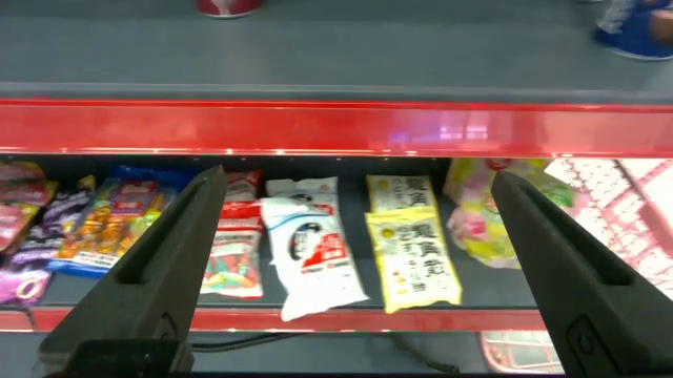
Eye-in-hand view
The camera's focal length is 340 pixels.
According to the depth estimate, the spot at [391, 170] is 67.7 centimetres from the camera.
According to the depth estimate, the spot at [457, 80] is 25.2 centimetres from the camera.
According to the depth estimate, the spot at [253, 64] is 26.2 centimetres from the camera.
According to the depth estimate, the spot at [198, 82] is 24.5 centimetres from the camera.
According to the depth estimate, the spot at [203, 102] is 23.8 centimetres from the camera.
